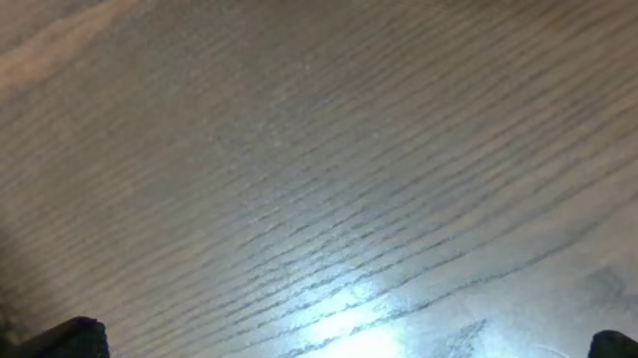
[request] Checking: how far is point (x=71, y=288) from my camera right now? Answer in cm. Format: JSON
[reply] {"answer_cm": 24.2}
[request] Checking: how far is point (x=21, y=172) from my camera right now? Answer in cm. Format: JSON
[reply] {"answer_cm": 23.2}
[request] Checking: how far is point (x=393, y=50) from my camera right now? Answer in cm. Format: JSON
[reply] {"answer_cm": 19.8}
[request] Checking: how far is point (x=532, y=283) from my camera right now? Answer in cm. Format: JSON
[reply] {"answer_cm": 21.1}
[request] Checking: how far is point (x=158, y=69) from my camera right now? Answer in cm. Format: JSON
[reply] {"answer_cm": 21.3}
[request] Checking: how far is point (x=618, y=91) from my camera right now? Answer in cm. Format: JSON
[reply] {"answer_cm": 18.9}
